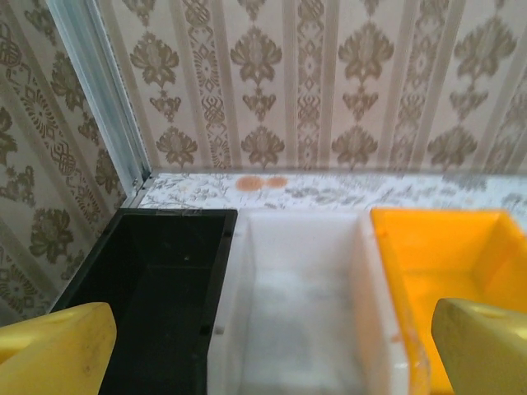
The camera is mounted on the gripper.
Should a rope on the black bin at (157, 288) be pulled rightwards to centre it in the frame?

yes

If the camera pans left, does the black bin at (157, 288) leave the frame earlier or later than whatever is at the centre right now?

later

